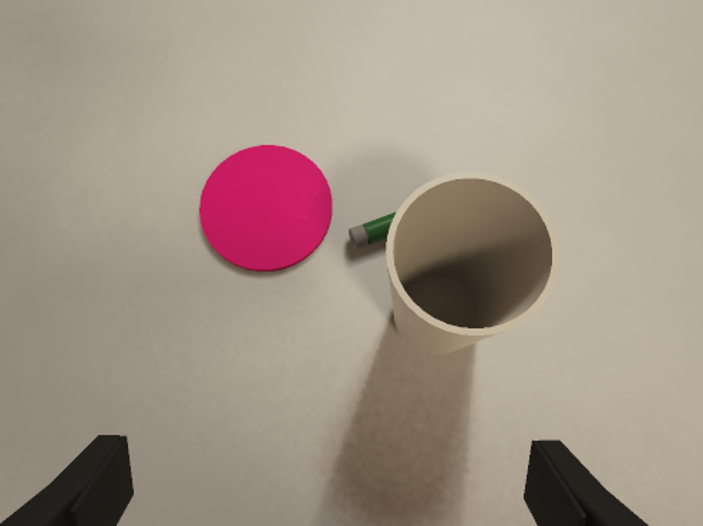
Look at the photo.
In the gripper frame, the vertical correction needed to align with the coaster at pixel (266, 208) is 2.8 cm up.
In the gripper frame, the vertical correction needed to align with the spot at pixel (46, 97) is 9.6 cm up.
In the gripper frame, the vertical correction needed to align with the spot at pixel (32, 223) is 1.8 cm up.
